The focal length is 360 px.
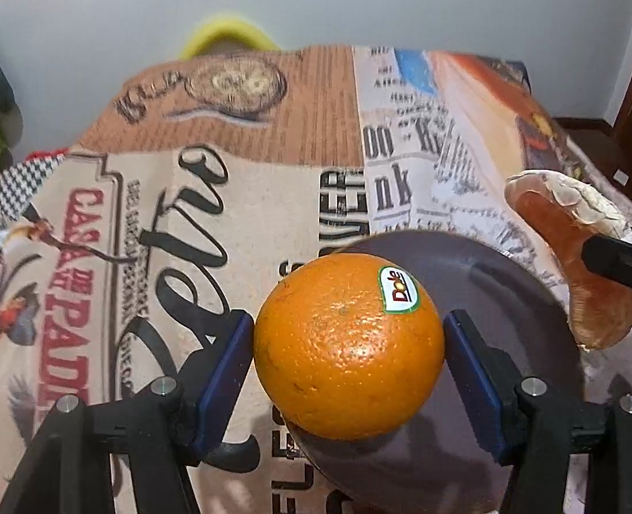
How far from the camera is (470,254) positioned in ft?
0.790

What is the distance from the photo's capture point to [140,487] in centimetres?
4.9

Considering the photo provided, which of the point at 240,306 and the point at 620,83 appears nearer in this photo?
the point at 240,306

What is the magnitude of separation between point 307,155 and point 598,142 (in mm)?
2046

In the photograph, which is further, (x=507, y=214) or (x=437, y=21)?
(x=437, y=21)

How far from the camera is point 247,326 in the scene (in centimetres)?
11.0

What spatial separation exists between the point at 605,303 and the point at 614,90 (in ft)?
7.440

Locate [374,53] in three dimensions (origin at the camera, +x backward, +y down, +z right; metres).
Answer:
(-0.469, -0.307, 0.084)

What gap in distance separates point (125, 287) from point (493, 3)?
151.0 cm

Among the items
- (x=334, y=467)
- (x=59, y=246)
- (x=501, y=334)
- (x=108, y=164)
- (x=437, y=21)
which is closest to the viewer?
(x=334, y=467)

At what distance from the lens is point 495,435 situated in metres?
0.065

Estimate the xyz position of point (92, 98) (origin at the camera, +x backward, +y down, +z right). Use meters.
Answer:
(-1.020, -0.548, -0.840)

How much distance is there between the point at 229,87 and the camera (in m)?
0.393

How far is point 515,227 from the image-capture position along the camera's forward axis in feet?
0.900

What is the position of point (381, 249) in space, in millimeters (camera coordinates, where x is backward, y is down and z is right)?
(-249, -5, 46)

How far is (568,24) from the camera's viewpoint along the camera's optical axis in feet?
3.499

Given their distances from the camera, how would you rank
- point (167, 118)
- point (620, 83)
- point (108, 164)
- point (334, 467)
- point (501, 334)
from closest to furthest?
point (334, 467), point (501, 334), point (108, 164), point (167, 118), point (620, 83)

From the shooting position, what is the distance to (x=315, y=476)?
0.531 ft

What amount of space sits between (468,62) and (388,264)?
19.00 inches

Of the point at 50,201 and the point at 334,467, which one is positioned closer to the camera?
the point at 334,467

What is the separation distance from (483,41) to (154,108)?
1361mm

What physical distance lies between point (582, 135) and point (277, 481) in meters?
2.187

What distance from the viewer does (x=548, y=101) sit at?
1413mm
